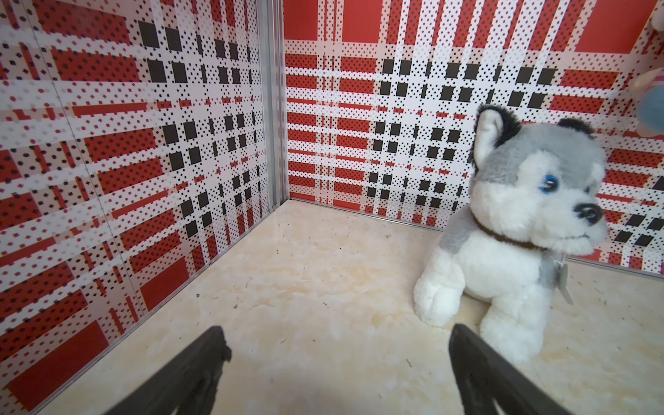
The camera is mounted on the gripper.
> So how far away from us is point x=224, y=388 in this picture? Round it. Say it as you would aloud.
twenty-one centimetres
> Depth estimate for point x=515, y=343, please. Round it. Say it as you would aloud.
twenty-four centimetres
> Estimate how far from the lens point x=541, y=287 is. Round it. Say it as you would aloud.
twenty-three centimetres
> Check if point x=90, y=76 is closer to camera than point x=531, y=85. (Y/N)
Y
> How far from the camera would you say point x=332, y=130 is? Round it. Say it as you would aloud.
fifty centimetres
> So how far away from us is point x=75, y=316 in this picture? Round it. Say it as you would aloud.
twenty-four centimetres
